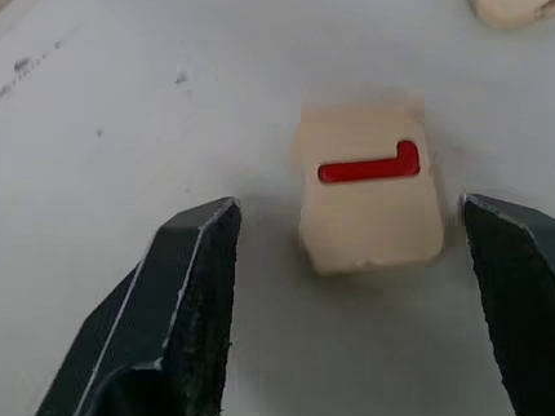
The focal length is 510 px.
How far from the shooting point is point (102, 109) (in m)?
0.115

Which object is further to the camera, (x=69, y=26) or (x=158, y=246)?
(x=69, y=26)

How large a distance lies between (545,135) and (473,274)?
36 mm

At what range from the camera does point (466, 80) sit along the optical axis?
0.110m

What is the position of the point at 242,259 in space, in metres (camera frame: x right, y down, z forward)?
(-0.007, 0.010, 0.099)

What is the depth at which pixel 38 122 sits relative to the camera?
115 mm

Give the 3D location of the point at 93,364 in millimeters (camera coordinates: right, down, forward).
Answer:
(-22, 19, 62)

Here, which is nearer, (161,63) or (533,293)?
(533,293)

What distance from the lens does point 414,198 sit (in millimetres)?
96

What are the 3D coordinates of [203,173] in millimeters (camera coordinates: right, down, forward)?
(-16, -7, 107)

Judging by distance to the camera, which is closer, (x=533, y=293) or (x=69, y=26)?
(x=533, y=293)

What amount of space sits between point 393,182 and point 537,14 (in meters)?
0.058

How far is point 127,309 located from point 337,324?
0.042 metres

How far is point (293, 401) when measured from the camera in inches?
3.42

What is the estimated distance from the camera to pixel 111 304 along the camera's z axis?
68 millimetres

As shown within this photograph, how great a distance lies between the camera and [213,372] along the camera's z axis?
0.082m

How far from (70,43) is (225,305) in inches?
2.95

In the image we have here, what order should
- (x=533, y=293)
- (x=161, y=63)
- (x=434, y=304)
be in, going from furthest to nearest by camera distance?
(x=161, y=63)
(x=434, y=304)
(x=533, y=293)

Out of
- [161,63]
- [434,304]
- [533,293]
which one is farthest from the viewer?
[161,63]

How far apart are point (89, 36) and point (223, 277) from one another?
0.070 meters

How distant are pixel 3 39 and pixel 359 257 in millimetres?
100

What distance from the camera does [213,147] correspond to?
4.30 inches

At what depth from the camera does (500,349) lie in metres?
0.089
